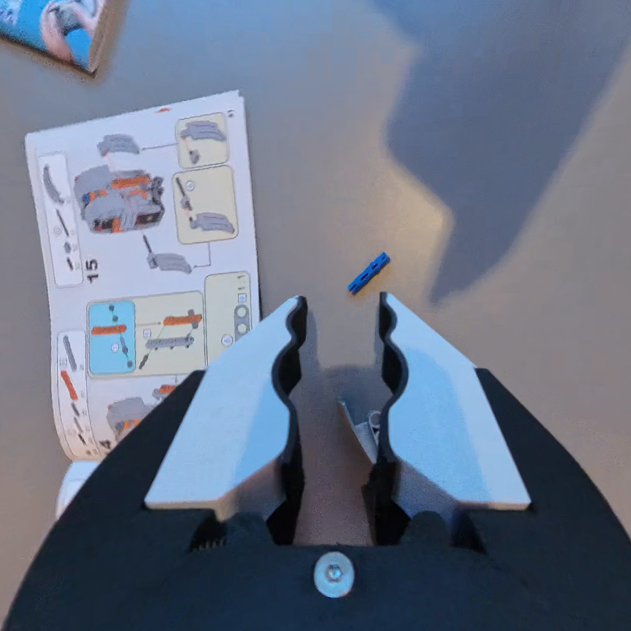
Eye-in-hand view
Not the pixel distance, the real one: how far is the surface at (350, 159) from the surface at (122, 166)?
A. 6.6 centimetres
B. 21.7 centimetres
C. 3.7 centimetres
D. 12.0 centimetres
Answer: D
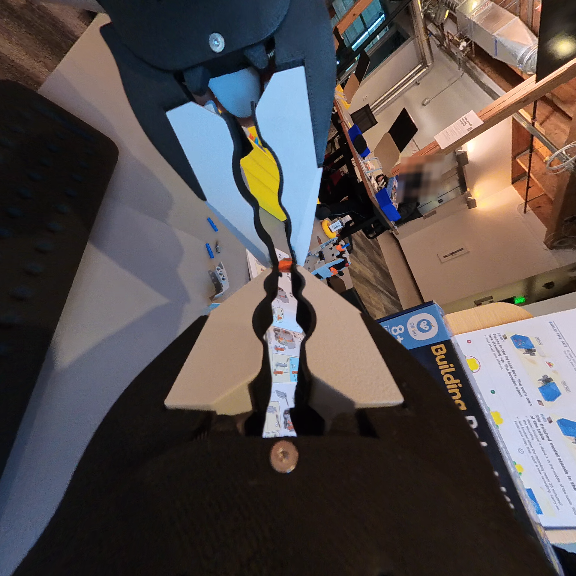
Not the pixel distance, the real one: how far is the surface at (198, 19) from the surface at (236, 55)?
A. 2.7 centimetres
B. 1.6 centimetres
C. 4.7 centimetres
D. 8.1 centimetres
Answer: B
